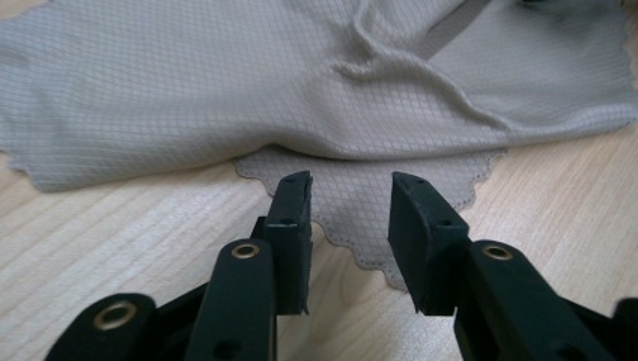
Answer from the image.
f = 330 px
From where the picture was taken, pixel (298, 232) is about 0.072 meters away.
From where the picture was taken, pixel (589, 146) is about 0.141 meters away.
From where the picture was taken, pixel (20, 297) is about 0.103 meters away.
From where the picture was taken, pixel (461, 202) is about 0.127 meters away.
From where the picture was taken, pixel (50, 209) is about 0.113 meters away.
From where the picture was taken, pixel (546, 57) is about 0.158 meters away.
